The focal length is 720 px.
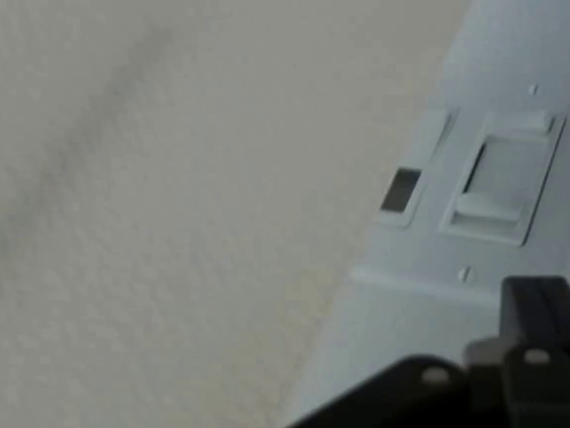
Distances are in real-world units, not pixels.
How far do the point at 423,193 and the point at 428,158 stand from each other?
0.019m

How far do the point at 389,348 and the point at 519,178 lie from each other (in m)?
0.086

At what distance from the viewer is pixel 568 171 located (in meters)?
0.269

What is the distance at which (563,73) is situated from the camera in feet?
1.004

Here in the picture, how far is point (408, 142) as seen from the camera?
310 millimetres

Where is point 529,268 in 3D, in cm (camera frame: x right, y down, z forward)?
(8.5, 1.9, 24.4)

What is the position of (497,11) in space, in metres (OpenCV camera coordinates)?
(0.104, -0.100, 0.350)

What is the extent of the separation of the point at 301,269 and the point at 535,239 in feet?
0.301

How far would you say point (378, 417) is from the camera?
4.17 inches

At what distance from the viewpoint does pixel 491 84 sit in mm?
316

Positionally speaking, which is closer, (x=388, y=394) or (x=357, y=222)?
(x=388, y=394)

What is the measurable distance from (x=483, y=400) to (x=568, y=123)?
199mm

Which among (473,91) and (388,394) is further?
(473,91)

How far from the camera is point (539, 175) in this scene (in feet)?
0.890

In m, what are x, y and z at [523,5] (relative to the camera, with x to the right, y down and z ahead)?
(0.116, -0.102, 0.347)

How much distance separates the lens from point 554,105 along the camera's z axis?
11.60 inches

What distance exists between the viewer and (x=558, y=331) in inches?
5.19

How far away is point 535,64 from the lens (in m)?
0.316

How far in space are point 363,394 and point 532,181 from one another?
182 millimetres

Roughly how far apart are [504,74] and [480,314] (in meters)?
0.128
